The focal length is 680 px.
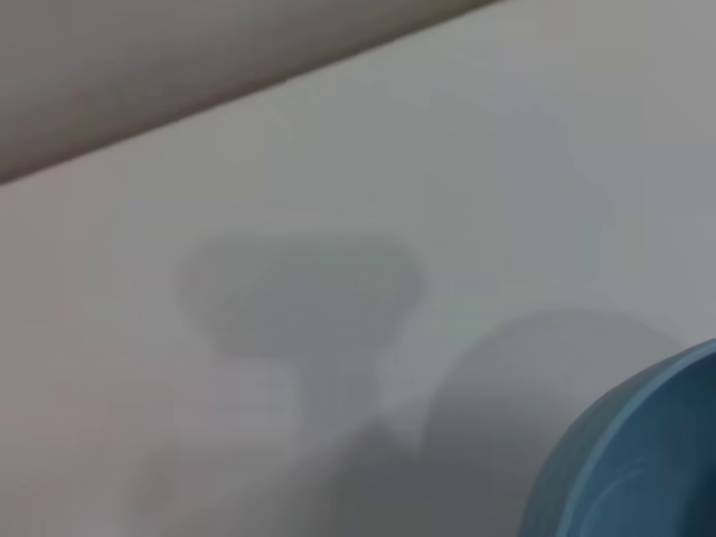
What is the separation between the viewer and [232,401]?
0.908ft

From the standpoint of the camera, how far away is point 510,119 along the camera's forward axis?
348mm

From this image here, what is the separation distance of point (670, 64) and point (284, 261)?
0.236 m

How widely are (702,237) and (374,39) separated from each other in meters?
0.209

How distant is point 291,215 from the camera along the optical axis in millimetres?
317

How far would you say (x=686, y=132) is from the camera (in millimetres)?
349

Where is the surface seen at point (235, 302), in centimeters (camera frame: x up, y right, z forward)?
(-1.4, -5.0, 29.6)

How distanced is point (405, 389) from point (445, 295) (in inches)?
1.88

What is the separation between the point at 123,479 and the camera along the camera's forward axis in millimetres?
262

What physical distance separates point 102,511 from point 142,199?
5.41 inches

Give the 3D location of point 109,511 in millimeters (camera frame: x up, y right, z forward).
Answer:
(-89, -89, 255)

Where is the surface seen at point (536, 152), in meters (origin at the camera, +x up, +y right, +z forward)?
(0.059, 0.092, 0.339)

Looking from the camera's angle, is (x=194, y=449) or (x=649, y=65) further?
(x=649, y=65)

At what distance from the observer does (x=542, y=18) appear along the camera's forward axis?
1.246 ft

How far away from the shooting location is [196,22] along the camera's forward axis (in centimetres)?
33.0

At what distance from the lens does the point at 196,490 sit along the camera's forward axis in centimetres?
26.2

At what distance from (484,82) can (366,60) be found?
63mm

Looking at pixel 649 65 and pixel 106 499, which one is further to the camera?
pixel 649 65

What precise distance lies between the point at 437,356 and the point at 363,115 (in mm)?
131

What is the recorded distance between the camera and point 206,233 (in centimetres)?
31.1
